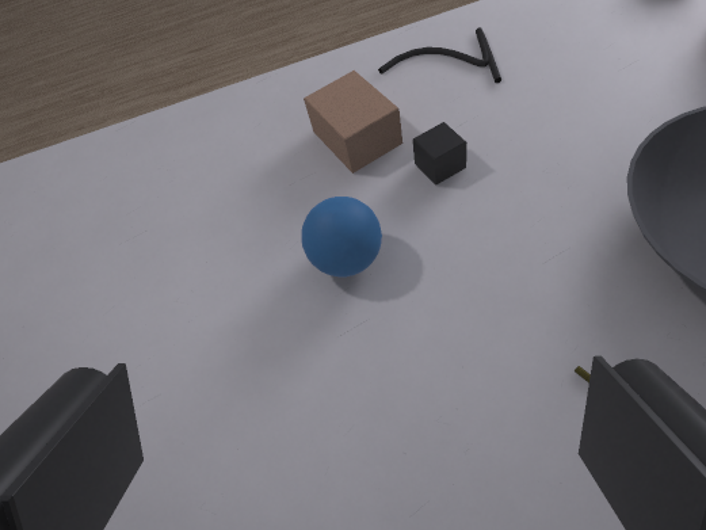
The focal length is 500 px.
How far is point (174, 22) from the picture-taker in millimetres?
2266

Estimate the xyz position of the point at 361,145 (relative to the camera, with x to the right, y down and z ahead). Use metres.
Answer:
(0.006, -0.096, 0.405)

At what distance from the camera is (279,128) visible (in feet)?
1.541

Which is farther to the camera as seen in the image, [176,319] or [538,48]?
[538,48]

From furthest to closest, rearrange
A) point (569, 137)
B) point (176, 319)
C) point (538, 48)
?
point (538, 48) > point (569, 137) > point (176, 319)

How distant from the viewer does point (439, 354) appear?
12.82 inches

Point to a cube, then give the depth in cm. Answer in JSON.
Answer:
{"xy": [439, 153], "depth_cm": 37.9}

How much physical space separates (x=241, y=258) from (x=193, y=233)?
2.14 inches

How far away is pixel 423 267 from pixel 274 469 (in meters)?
0.168

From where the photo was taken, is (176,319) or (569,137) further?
(569,137)

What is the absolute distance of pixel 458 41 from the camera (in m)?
0.495

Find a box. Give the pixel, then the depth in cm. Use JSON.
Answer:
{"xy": [354, 121], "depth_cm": 40.0}

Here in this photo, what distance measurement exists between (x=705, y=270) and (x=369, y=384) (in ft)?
0.747

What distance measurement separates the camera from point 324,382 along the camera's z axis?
1.076 ft

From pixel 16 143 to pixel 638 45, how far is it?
2207 mm

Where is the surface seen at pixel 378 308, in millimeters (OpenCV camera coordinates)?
(18, 30, 351)

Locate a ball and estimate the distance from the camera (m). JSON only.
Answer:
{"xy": [342, 236], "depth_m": 0.326}

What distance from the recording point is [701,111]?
0.350 meters

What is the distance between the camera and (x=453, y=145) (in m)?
0.381

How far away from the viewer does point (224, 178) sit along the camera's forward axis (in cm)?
44.6
